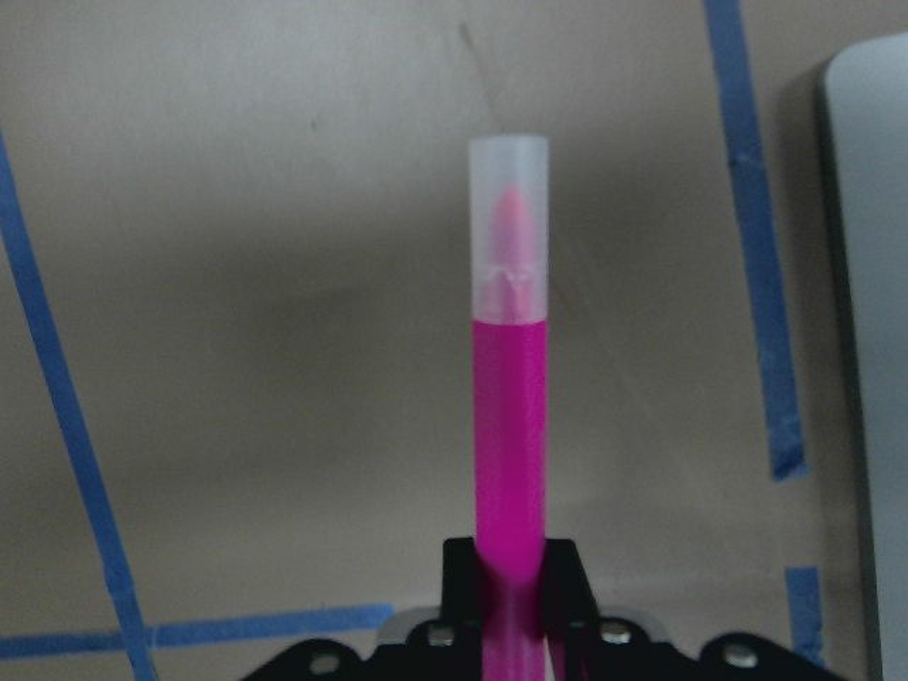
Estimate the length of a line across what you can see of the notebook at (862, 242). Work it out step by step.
True span ≈ 17.4 cm
Endpoints: (862, 43), (862, 605)
Span in pixels = 605 - 43 = 562 px
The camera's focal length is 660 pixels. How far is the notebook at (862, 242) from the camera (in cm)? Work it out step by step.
Depth = focal length × true span / span in pixels = 660 × 17.4 / 562 = 20.4 cm
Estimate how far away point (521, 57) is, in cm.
20.0
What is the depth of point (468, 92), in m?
0.203
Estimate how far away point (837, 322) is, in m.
0.201
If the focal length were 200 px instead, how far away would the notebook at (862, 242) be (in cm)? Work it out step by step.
Depth = focal length × true span / span in pixels = 200 × 17.4 / 562 = 6.2 cm
